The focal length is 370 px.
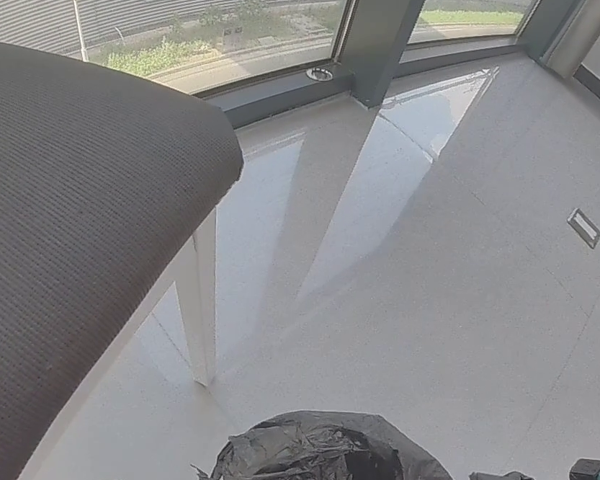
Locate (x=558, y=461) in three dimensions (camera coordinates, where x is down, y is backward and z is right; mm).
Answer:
(401, -547, 504)

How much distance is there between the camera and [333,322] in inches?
24.57

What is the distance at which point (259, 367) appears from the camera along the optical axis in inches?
21.64

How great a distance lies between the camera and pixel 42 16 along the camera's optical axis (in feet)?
1.57

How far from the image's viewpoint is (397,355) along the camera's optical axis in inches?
24.07

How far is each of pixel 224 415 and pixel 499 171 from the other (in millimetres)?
986

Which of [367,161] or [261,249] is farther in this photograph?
[367,161]

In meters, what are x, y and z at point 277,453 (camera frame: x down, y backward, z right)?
(0.173, -0.272, -0.017)

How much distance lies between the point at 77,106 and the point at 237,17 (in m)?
0.71

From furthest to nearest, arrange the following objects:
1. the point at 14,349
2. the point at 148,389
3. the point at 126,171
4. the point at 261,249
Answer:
the point at 261,249 > the point at 148,389 > the point at 126,171 > the point at 14,349

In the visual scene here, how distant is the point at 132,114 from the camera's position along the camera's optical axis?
0.564 ft

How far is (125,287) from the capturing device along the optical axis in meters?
0.13

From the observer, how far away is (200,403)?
1.632 ft

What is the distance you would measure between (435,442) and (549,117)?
147.0cm

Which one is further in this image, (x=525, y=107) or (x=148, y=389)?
(x=525, y=107)

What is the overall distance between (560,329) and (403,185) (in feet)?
1.63

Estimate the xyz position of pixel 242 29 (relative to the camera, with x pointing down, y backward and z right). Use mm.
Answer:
(-471, -784, -123)

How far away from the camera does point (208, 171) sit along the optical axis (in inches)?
6.68

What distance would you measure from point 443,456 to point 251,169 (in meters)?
0.67

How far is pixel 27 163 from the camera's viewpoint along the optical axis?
0.14m

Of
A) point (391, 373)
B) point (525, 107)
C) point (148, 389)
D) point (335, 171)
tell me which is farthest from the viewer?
point (525, 107)

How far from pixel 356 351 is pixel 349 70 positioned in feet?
2.57

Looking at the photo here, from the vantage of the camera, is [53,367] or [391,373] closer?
[53,367]
